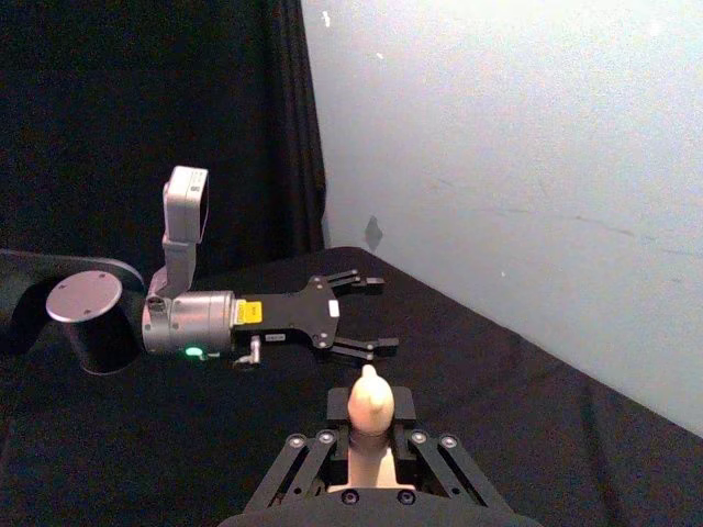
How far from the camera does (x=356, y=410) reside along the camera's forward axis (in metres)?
0.142

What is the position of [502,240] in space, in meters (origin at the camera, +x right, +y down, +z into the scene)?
(0.206, -0.031, 0.579)

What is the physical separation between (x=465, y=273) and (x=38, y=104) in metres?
0.794

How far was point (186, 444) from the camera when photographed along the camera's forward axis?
43.5cm

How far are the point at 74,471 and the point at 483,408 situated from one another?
16.20 inches

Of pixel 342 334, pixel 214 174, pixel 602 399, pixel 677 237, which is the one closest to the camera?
pixel 677 237

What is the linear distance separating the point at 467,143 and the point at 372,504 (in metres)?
0.563

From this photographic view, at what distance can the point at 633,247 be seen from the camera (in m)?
0.427

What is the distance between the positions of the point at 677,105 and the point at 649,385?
0.276 m

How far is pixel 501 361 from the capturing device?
1.739ft

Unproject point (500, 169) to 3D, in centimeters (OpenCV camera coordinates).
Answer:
(19.3, -12.1, 55.1)

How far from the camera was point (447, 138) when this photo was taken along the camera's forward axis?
0.623 meters

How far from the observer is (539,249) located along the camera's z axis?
527 millimetres

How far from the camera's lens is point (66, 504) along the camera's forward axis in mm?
374

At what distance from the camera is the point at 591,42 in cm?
41.5

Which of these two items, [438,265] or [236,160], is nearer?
[438,265]

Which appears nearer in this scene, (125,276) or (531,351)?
(125,276)

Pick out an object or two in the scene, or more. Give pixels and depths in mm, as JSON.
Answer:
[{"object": "spoon", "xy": [367, 416], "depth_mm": 140}]
